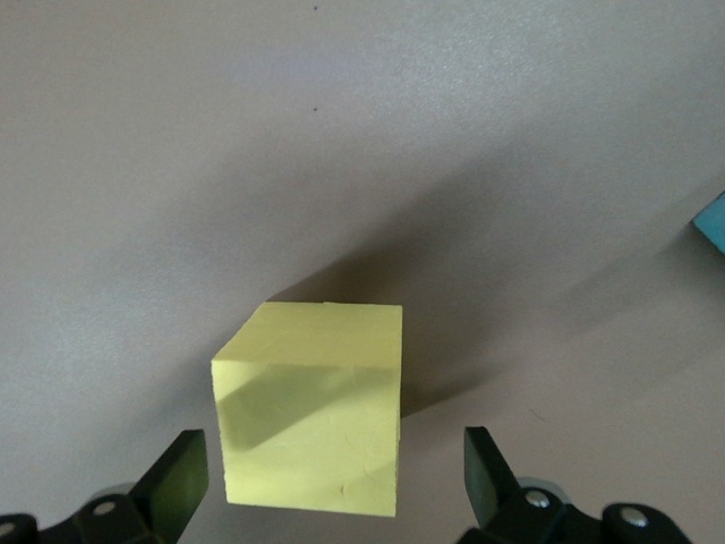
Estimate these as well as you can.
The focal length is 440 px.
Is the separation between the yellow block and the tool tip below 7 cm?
yes
